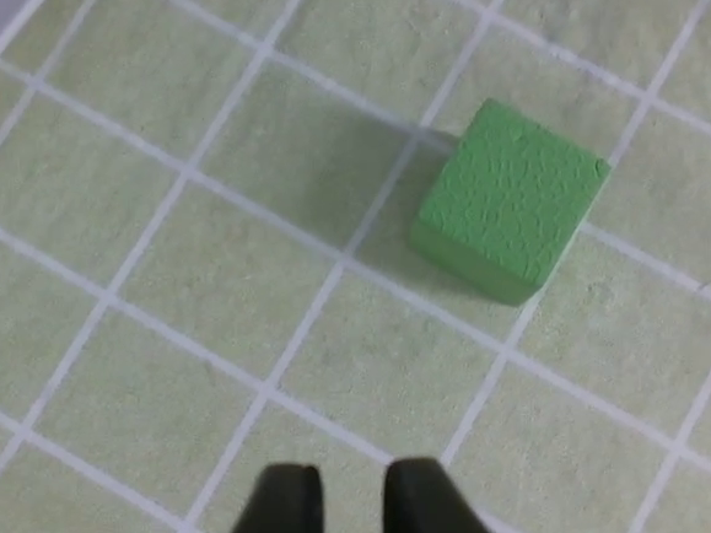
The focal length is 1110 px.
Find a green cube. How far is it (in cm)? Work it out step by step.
Location: (511, 197)
Edges: (463, 277), (549, 133)
Size in the image = sqrt((549 - 463)**2 + (277 - 133)**2) = 168 px
Physical size ~ 3.9 cm
Depth = focal length * physical size / size in the image = 1110 * 3.9 / 168 = 25.8 cm
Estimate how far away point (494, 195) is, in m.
0.24
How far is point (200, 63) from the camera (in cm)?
28.5
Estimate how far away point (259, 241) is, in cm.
27.6
